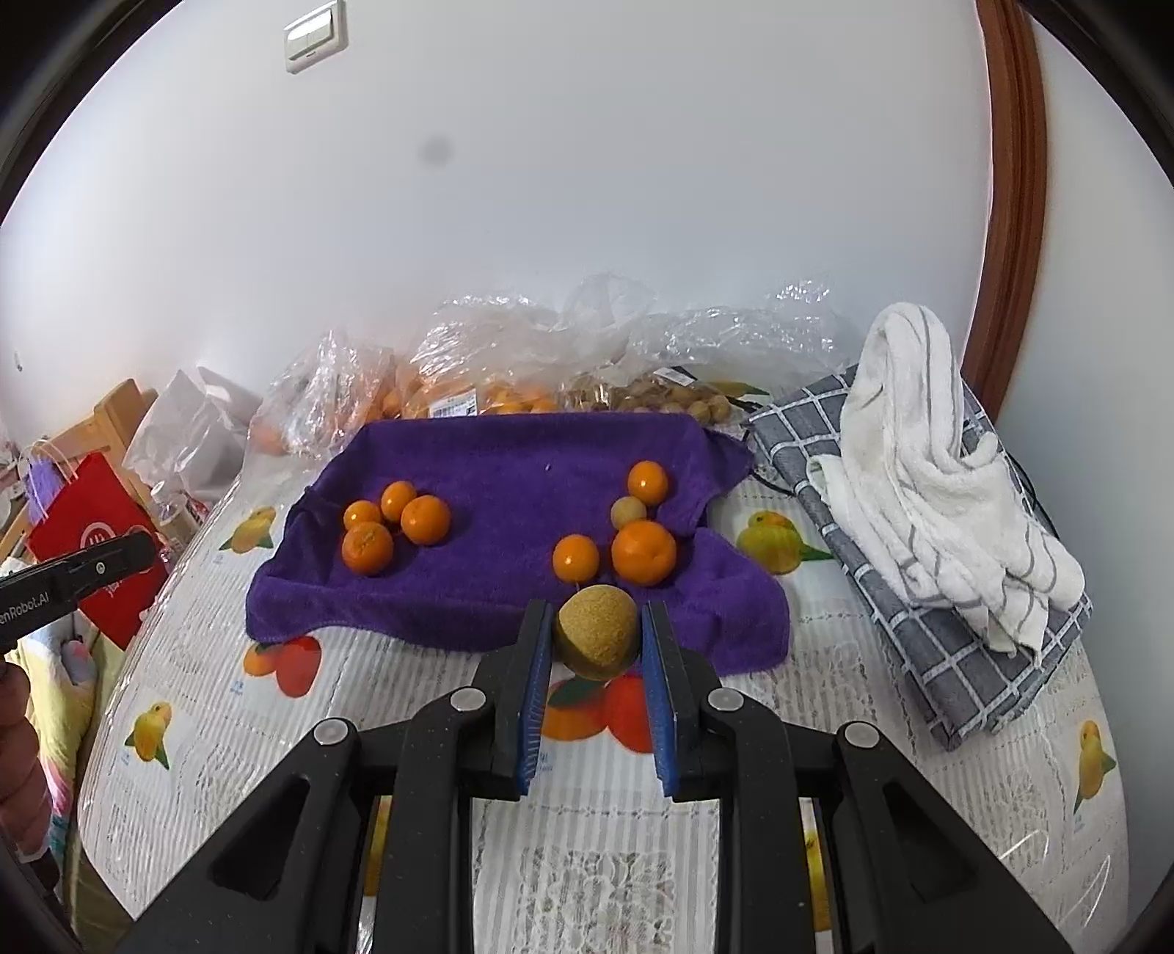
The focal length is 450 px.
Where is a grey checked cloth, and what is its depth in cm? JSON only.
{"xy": [954, 661], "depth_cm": 19.8}
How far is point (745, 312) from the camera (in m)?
0.335
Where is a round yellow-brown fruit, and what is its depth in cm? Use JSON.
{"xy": [596, 643], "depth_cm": 10.7}
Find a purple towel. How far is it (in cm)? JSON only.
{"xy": [514, 470], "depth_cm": 39.6}
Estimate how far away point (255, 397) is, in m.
0.583
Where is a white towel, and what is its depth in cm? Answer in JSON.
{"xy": [932, 470], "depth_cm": 23.1}
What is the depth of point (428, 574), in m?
0.316
